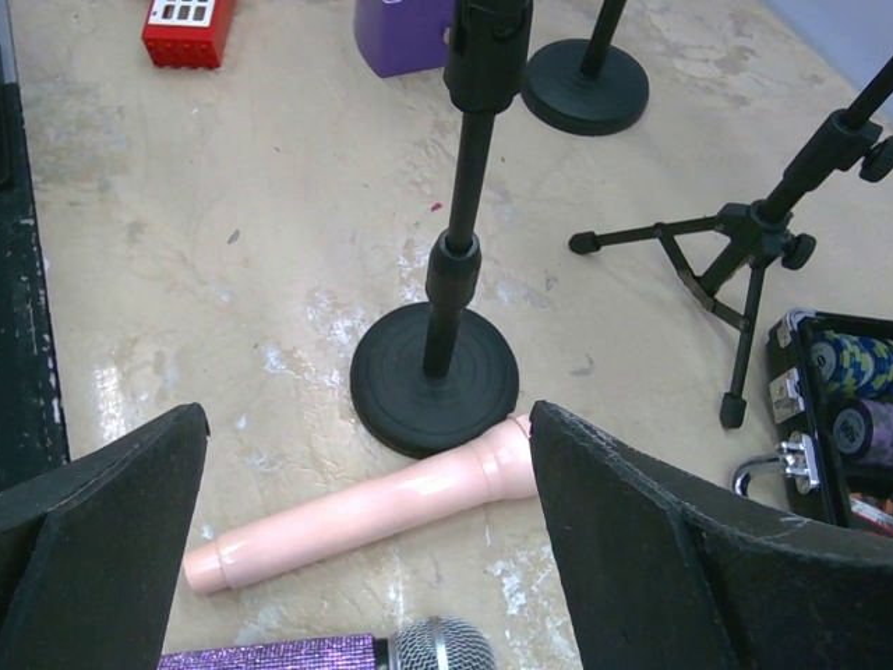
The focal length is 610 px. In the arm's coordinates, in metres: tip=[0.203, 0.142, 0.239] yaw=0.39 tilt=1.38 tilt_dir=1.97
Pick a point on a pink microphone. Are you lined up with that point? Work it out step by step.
Pink microphone: pixel (480, 473)
Going straight down, the gripper lands at: (370, 607)
Error right in the picture ≈ 0.061 m
Error up in the picture ≈ 0.062 m
Picture right, in the arm's axes = (cos(yaw), sin(yaw)) = (cos(0.39), sin(0.39)) = (0.925, 0.380)
Picture up, in the arm's axes = (-sin(yaw), cos(yaw)) = (-0.380, 0.925)
Move = error right · picture right + error up · picture up = 0.061 · (0.925, 0.380) + 0.062 · (-0.380, 0.925) = (0.033, 0.081) m
Goal = tip + move = (0.203, 0.142) + (0.033, 0.081) = (0.236, 0.223) m
Length of the move = √(0.033² + 0.081²) = 0.087 m
Lined up (within 0.02 m)? 0.087 ≥ 0.02, so no
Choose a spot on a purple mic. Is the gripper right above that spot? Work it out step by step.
Purple mic: pixel (440, 642)
Going straight down, the gripper lands at: (370, 607)
Error right in the picture ≈ 0.034 m
Error up in the picture ≈ -0.023 m
Picture right, in the arm's axes = (cos(yaw), sin(yaw)) = (cos(0.39), sin(0.39)) = (0.925, 0.380)
Picture up, in the arm's axes = (-sin(yaw), cos(yaw)) = (-0.380, 0.925)
Move = error right · picture right + error up · picture up = 0.034 · (0.925, 0.380) + (-0.023) · (-0.380, 0.925) = (0.040, -0.008) m
Goal = tip + move = (0.203, 0.142) + (0.040, -0.008) = (0.243, 0.134) m
Length of the move = √(0.040² + (-0.008)²) = 0.041 m
Lined up (within 0.02 m)? 0.041 ≥ 0.02, so no
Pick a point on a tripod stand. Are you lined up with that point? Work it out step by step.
Tripod stand: pixel (842, 143)
Going straight down, the gripper lands at: (370, 607)
Error right in the picture ≈ 0.226 m
Error up in the picture ≈ 0.177 m
Picture right, in the arm's axes = (cos(yaw), sin(yaw)) = (cos(0.39), sin(0.39)) = (0.925, 0.380)
Picture up, in the arm's axes = (-sin(yaw), cos(yaw)) = (-0.380, 0.925)
Move = error right · picture right + error up · picture up = 0.226 · (0.925, 0.380) + 0.177 · (-0.380, 0.925) = (0.142, 0.250) m
Goal = tip + move = (0.203, 0.142) + (0.142, 0.250) = (0.345, 0.392) m
Length of the move = √(0.142² + 0.250²) = 0.288 m
Lined up (within 0.02 m)? 0.288 ≥ 0.02, so no
